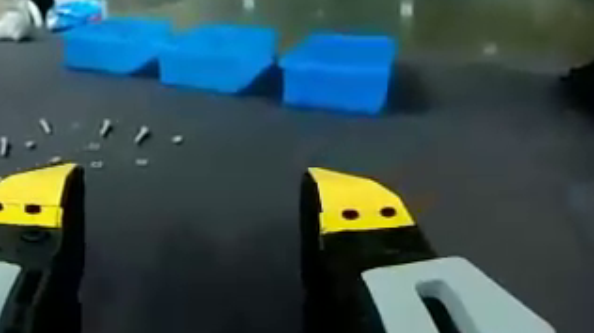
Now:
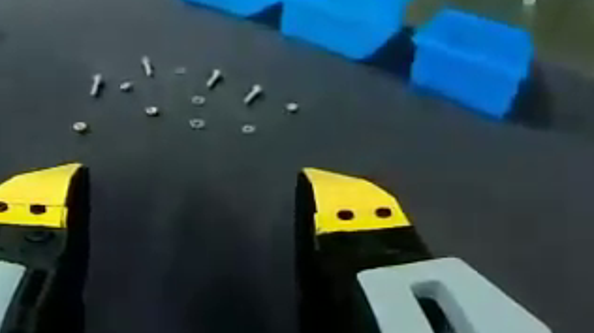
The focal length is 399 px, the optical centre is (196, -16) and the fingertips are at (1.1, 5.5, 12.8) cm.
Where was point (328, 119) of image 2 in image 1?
[210, 144]
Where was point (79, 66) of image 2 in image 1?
out of view
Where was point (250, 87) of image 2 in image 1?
[138, 130]
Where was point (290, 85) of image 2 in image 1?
[173, 124]
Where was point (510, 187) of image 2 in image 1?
[392, 165]
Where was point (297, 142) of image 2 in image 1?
[188, 166]
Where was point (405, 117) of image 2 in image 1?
[280, 131]
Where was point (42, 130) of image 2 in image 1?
out of view
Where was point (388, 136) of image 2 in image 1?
[267, 148]
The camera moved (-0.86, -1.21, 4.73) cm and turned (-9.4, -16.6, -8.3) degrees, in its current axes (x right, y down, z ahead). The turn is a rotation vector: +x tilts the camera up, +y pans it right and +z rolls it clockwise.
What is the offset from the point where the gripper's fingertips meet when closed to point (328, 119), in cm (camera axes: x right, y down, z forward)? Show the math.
Same point in image 1: (210, 144)
Lens distortion: significant, but it mostly cancels in the depth
Without the rotation = (210, 144) rotated by (9.4, 16.6, 8.3) degrees = (307, 86)
Parallax in y = 86 - 119 = -33 px
Pixels from centre = 86 - (-16) = 102 px
Depth = (focal length × move down - pixels from centre × move ahead) / parallax = (399 × (-1.21) - 102 × 4.73) / (-33) = (-482.79 - 482.46) / (-33) = -965.25 / (-33) = 29.2 cm
Right of the camera ≈ 10.4 cm
Down from the camera ≈ 10.7 cm
From the fingertips = (right, down, depth) - fingertips = (10.4, 10.7, 29.2) - (1.1, 5.5, 12.8) = (9.3, 5.2, 16.4) cm
Between the fingers? no
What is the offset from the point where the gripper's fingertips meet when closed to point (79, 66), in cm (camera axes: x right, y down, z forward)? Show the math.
Same point in image 1: out of view, so can't triangulate
Depth ≈ 34.2 cm
Right of the camera ≈ -10.5 cm
Down from the camera ≈ 7.4 cm
From the fingertips = (right, down, depth) - fingertips = (-10.5, 7.4, 34.2) - (1.1, 5.5, 12.8) = (-11.6, 1.9, 21.4) cm
Between the fingers? no
